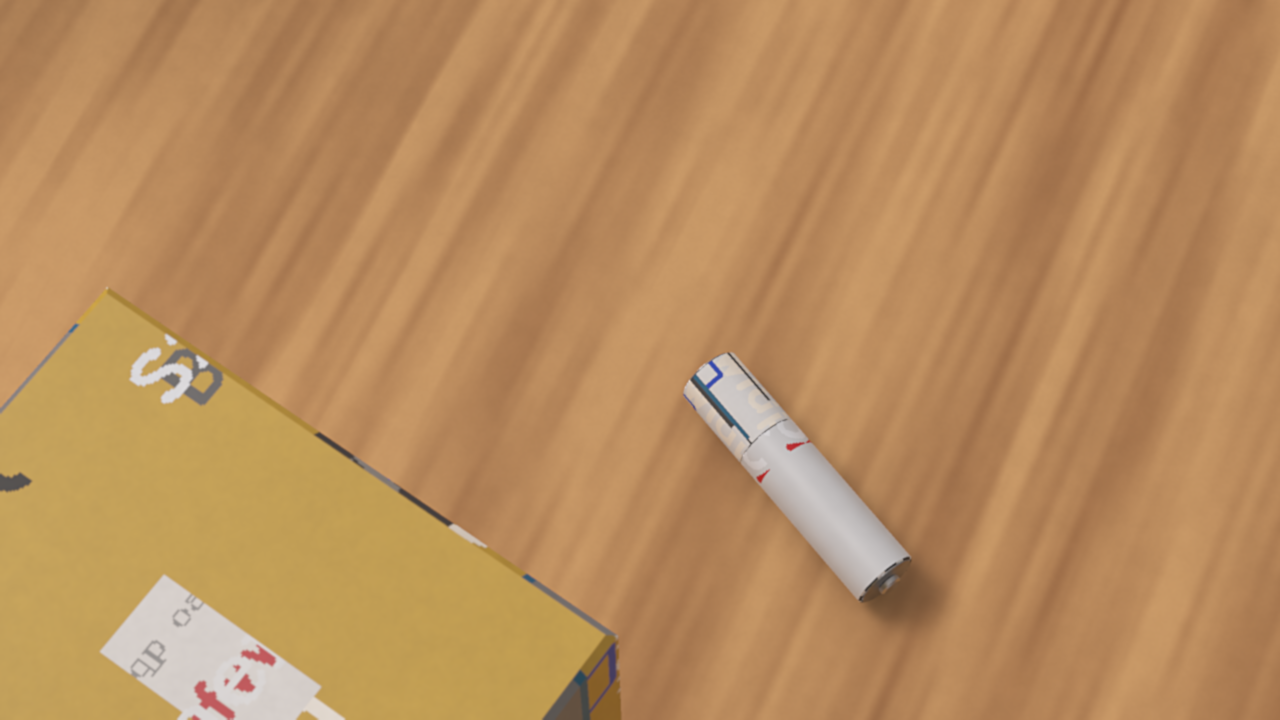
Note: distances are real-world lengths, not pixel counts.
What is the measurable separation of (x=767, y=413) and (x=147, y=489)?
0.182 m

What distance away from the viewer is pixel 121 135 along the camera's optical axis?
44.8 cm

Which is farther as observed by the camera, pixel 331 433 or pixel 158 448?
pixel 331 433

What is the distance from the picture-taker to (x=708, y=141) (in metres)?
0.447

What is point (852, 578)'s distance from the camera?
16.02 inches

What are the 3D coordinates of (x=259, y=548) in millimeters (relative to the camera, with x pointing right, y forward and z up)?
(-35, 243, -17)

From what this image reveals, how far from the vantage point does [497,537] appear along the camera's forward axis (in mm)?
418

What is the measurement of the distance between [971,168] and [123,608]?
0.768 feet

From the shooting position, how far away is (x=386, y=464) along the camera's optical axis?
0.424 metres

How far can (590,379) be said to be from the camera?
0.429 m

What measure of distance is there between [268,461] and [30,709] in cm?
3.1

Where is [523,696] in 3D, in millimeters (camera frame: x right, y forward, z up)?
(-10, 237, -30)

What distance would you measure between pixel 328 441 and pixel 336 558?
1.2cm

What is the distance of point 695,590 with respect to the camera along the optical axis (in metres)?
0.415

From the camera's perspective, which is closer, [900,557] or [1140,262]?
[900,557]

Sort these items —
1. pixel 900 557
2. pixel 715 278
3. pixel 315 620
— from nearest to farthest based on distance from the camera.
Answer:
pixel 315 620, pixel 900 557, pixel 715 278

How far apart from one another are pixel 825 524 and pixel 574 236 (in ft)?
0.222

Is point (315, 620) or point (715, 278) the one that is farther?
point (715, 278)

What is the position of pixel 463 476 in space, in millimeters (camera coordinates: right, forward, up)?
(-28, 423, -18)

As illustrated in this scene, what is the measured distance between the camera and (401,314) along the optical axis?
0.434 m

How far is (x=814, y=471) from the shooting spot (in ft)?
1.350

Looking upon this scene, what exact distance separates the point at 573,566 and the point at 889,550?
4.9 centimetres

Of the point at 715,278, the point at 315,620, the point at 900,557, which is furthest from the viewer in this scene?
the point at 715,278
